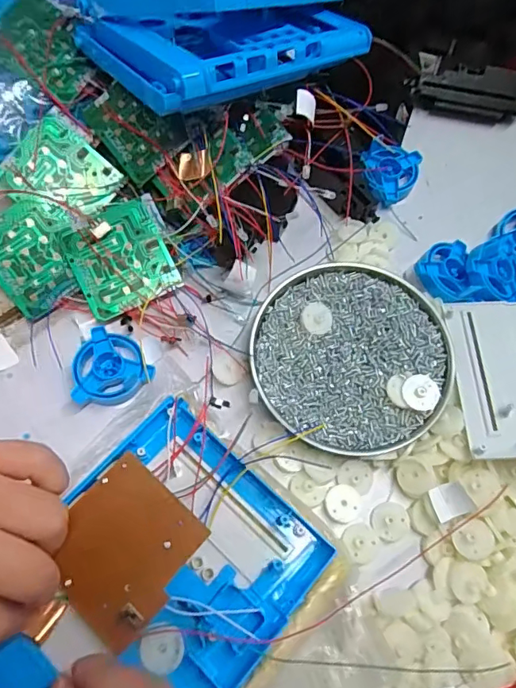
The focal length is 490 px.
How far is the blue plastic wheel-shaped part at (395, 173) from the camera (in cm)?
40.8
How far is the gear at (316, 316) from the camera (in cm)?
35.4
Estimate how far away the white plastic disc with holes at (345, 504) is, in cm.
31.2
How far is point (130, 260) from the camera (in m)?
0.35
